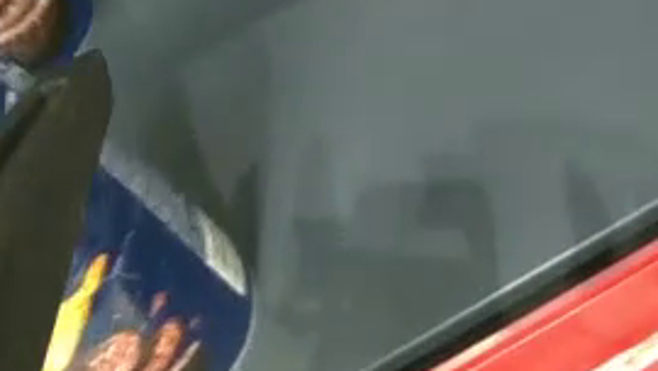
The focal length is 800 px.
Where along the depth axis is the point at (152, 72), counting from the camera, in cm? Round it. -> 30 cm
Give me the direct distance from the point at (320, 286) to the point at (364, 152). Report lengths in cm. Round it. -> 5 cm
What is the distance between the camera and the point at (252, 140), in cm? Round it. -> 28 cm
